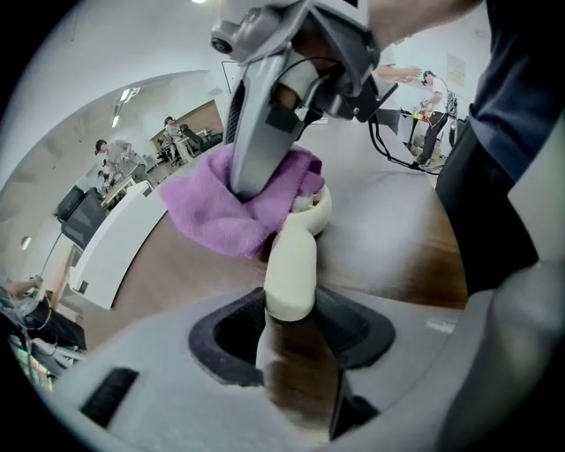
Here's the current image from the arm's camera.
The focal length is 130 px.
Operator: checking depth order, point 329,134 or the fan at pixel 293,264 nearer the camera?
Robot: The fan at pixel 293,264.
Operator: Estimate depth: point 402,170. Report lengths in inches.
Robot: About 8.4 inches.
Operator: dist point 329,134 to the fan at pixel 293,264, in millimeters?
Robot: About 484 millimeters.
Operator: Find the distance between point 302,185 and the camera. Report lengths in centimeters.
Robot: About 11.4 centimeters.
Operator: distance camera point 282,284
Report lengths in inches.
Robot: About 3.5 inches.
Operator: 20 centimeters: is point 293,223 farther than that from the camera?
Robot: No.
